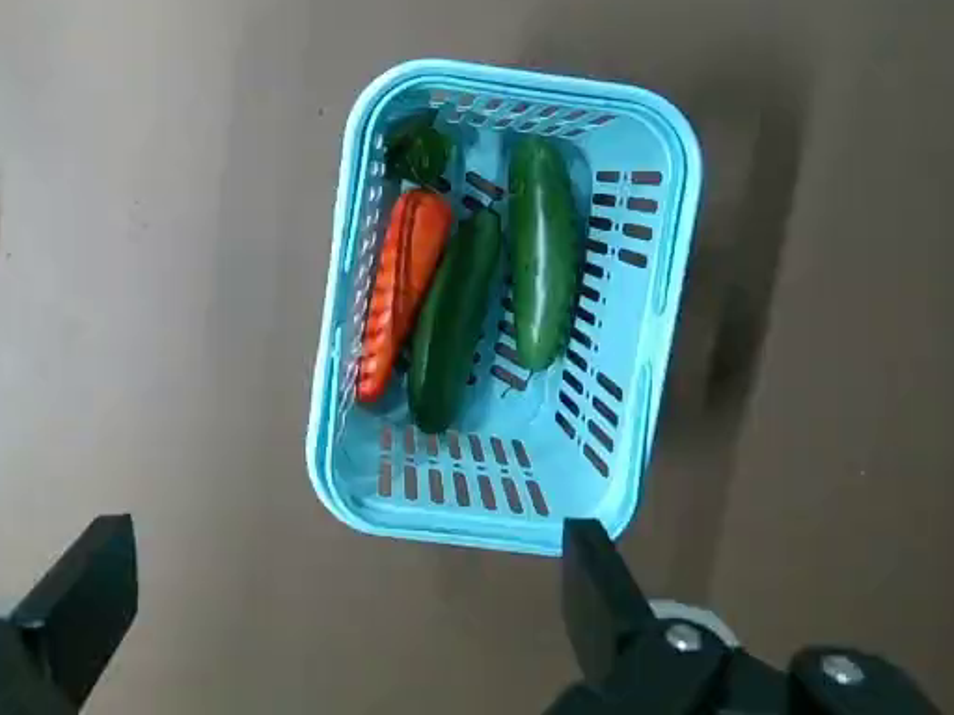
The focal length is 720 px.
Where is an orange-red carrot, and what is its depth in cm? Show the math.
Location: (397, 285)
Opposite edges: (371, 400), (427, 192)
Apparent size = sqrt((427 - 371)^2 + (400 - 192)^2) = 215 px
Physical size: about 16.4 cm
Depth = focal length * physical size / apparent size = 720 * 16.4 / 215 = 54.9 cm
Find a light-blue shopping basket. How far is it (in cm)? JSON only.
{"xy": [464, 481], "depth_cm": 48.6}
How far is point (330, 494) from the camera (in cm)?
41.8
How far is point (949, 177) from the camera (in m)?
0.553
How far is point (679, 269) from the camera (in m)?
0.408
